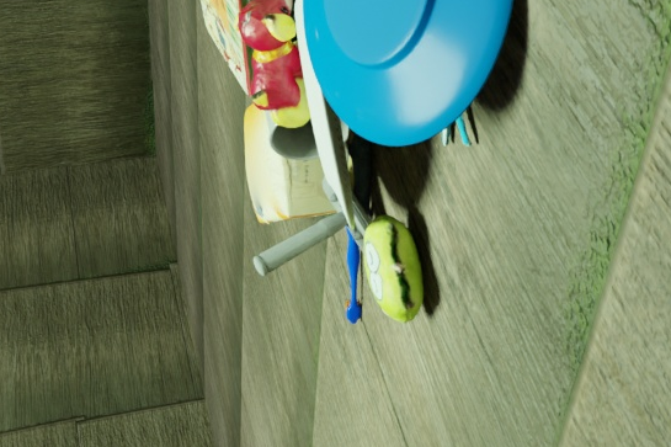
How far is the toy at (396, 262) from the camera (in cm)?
97.2
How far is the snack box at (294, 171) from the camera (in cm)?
129.8
